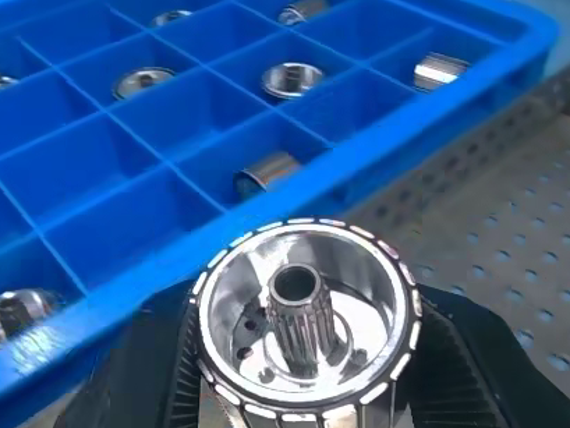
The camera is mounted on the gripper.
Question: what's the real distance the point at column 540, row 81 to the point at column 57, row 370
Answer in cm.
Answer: 27.2 cm.

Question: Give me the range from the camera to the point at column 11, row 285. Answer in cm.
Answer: 20.6 cm.

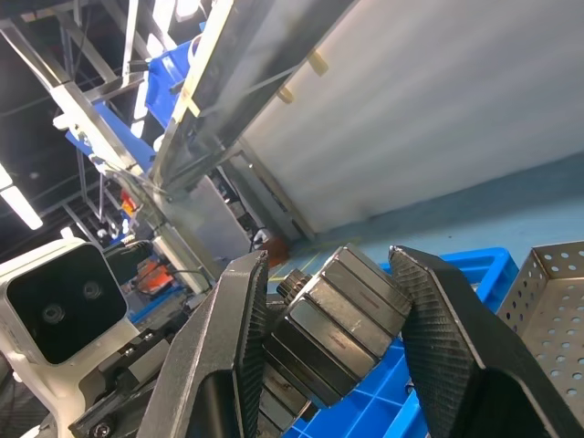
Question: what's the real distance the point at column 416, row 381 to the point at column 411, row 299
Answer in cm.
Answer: 2.0 cm.

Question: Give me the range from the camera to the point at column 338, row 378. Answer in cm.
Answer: 8.4 cm.

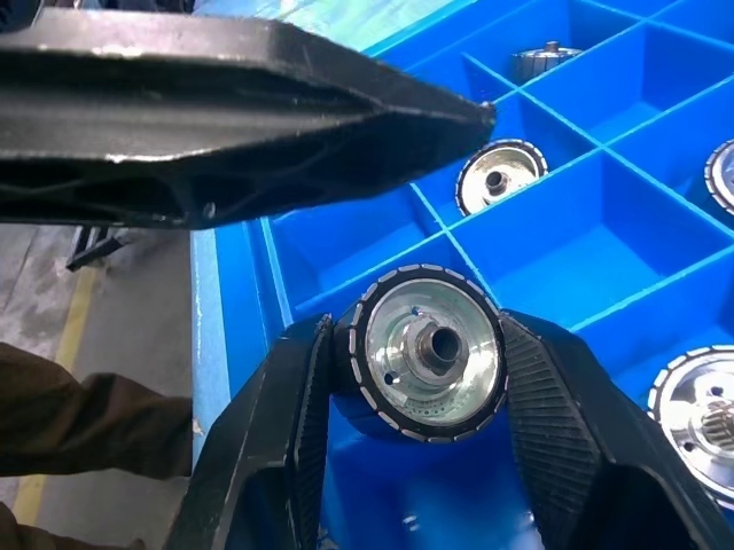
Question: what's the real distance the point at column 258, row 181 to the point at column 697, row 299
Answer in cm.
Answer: 12.4 cm.

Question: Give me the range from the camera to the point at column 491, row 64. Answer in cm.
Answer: 22.7 cm.

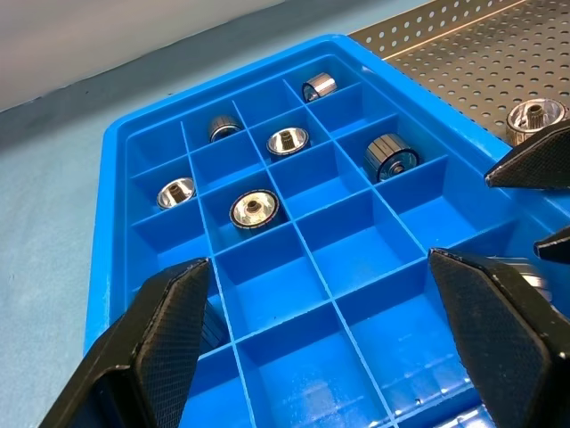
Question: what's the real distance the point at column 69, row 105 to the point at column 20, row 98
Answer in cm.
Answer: 11.9 cm.

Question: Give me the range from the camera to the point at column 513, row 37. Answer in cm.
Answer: 35.8 cm.

